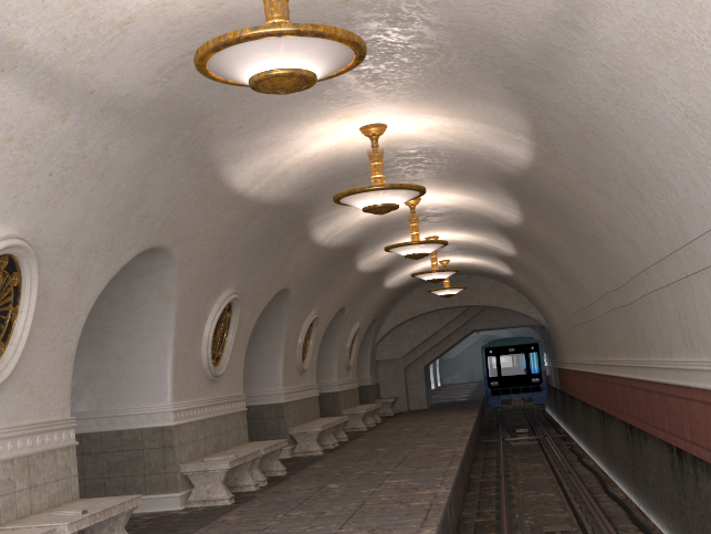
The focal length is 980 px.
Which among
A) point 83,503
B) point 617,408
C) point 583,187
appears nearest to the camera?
point 83,503

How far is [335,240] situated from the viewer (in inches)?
643

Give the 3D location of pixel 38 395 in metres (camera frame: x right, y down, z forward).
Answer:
(-2.62, 1.06, 8.08)

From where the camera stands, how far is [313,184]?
1241cm

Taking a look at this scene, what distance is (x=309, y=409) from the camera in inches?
764

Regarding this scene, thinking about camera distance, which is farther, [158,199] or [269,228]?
[269,228]

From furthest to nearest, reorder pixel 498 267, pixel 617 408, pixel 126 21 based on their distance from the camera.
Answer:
pixel 498 267, pixel 617 408, pixel 126 21

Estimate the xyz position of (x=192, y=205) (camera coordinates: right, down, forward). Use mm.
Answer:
(-1663, -631, 10078)

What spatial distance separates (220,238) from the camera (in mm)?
11520

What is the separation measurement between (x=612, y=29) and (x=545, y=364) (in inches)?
1249

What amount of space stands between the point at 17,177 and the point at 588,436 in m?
17.8

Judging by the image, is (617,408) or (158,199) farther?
(617,408)

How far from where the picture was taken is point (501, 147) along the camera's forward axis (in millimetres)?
10820

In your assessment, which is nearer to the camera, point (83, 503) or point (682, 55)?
point (682, 55)

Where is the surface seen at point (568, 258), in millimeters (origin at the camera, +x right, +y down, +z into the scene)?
(3314, -134, 15237)

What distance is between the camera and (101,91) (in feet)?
22.9

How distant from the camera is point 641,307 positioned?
37.2 ft

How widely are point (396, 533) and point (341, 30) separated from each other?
457 centimetres

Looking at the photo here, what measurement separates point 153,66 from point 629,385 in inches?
353

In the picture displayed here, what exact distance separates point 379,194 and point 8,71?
4.85m

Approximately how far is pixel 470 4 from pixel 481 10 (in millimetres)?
93

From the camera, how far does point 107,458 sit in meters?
11.4

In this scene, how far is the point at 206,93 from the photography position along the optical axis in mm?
8076
